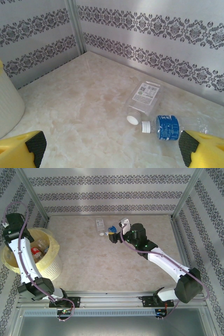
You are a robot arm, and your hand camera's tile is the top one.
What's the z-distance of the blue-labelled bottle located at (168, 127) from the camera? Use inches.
about 13.4in
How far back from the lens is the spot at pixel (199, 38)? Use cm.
about 40.2cm
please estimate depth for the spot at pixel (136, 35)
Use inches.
about 21.4in
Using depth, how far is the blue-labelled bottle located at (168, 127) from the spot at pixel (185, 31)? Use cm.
about 29.3cm
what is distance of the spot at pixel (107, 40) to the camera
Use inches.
about 26.3in
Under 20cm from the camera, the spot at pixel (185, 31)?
no
